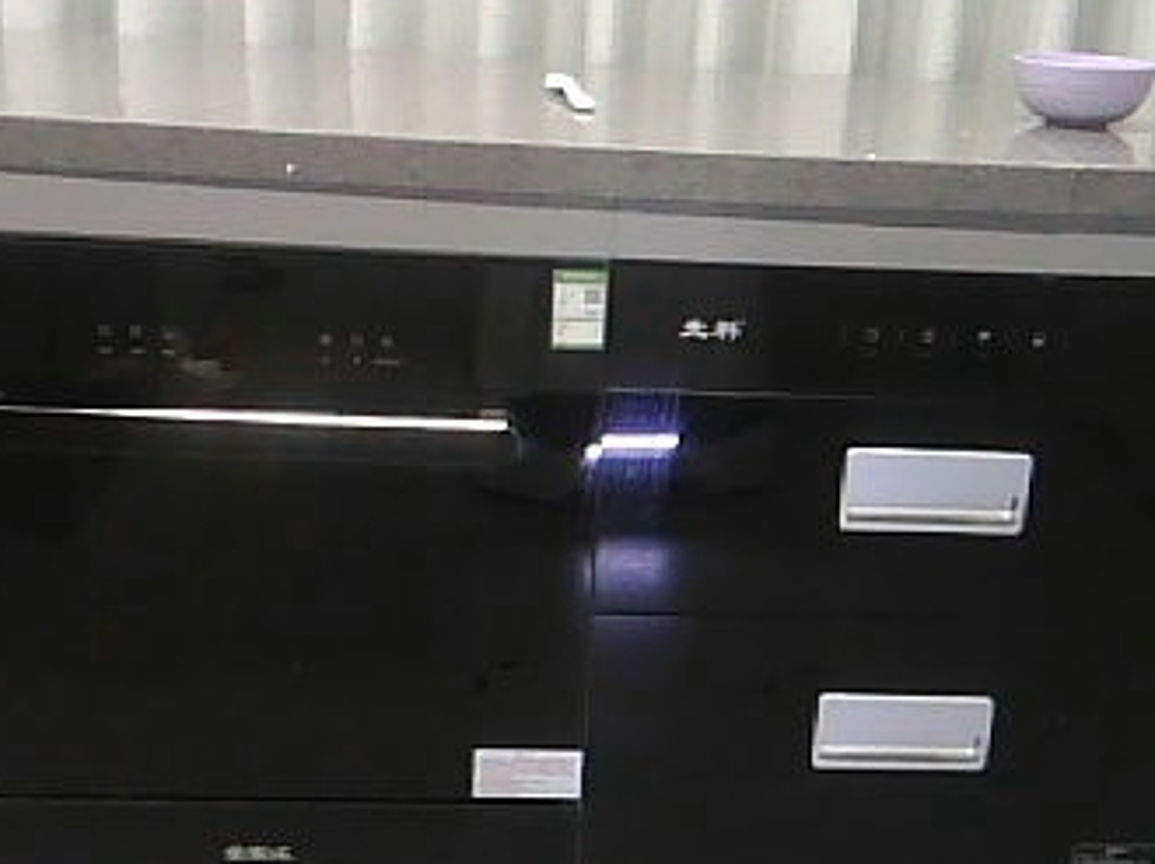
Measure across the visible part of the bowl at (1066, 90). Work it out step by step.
Real size ~ 11.5 cm
Endpoints: (1016, 90), (1149, 90)
Size in pixels = 1149 - 1016 = 133 px
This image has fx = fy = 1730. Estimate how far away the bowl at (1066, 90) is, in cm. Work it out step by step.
Distance from the camera = focal length * real size / size in pixels = 1730 * 11.5 / 133 = 149.6 cm
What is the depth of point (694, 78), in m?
1.79
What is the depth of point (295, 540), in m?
1.45
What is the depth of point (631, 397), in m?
1.43
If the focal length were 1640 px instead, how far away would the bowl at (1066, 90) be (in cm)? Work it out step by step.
Distance from the camera = focal length * real size / size in pixels = 1640 * 11.5 / 133 = 141.8 cm
